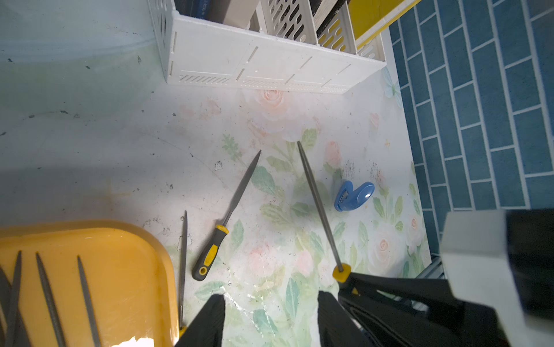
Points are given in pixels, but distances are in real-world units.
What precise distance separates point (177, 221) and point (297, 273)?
0.618 feet

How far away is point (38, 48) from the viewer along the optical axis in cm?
17.7

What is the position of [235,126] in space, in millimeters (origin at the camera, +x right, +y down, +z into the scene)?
(-49, -77, 269)

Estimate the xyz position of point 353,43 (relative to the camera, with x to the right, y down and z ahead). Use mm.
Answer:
(120, -192, 280)

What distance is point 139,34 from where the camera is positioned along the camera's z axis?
219mm

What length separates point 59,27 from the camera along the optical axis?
186 mm

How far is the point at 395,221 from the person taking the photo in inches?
18.34

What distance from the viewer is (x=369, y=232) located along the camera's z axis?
1.331 feet

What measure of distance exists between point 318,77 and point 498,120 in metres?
0.480

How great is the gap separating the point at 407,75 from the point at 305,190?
54.4 centimetres

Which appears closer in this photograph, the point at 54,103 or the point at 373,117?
the point at 54,103

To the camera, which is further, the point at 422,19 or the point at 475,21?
the point at 422,19

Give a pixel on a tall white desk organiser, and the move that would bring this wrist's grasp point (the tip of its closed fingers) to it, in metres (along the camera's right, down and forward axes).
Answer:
[270,65], offset (-0.001, -0.192, 0.148)

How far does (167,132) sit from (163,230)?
10.3 cm

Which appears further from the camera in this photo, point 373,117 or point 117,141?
point 373,117

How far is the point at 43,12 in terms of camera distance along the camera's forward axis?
181 mm

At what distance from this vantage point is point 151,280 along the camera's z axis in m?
0.199

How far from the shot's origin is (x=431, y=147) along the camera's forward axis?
56.2 centimetres

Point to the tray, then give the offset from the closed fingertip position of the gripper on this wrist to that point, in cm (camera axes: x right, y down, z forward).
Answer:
[120, 270], offset (-14.6, 2.6, 9.3)
